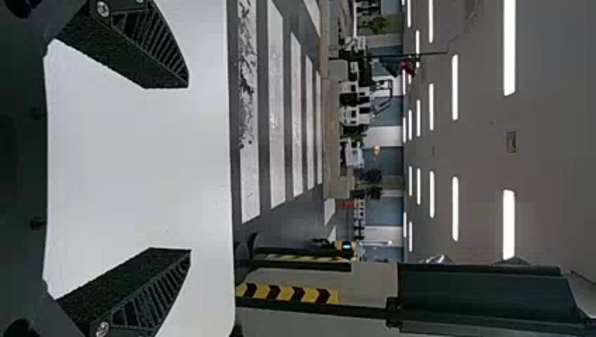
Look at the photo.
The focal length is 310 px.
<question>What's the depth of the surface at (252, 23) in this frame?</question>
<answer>About 2750mm from the camera.</answer>
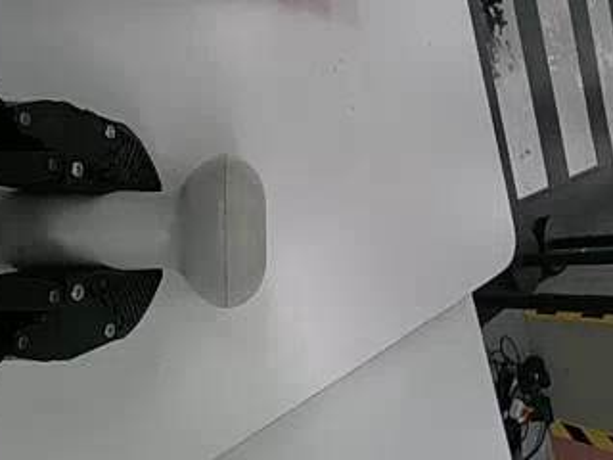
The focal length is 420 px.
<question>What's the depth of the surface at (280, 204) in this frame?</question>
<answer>About 263mm from the camera.</answer>
